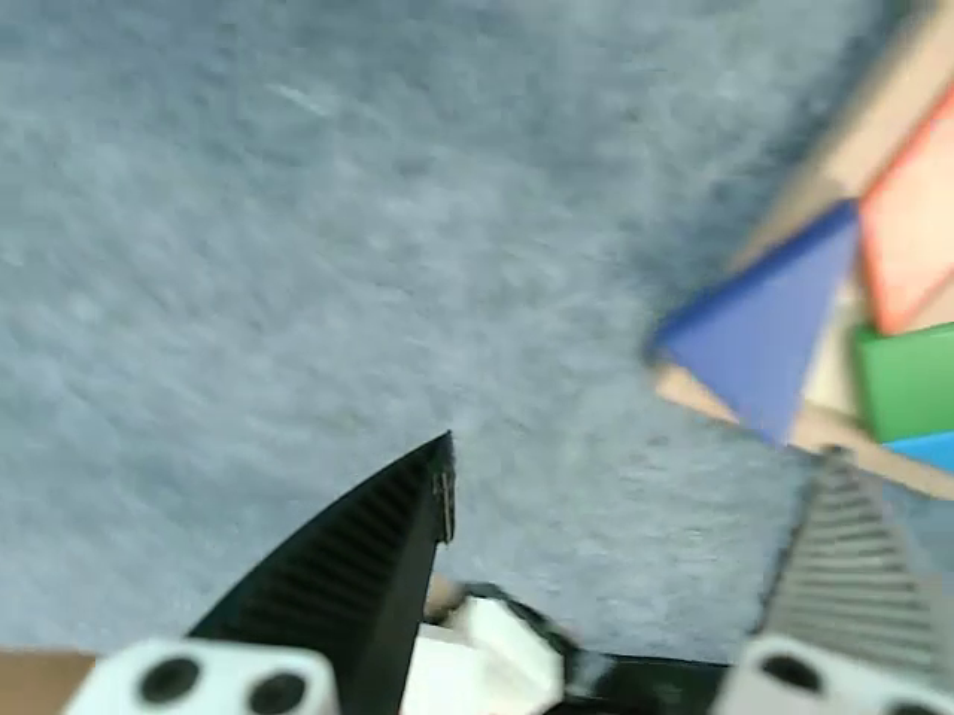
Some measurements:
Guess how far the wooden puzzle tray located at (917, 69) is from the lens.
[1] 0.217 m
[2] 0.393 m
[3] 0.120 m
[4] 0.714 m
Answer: [3]
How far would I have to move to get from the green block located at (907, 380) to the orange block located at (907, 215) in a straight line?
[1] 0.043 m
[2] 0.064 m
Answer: [1]
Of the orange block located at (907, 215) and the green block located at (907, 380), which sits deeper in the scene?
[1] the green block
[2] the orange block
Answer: [1]
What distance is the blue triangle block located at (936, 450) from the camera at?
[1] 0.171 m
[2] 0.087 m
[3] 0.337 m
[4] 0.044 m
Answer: [1]
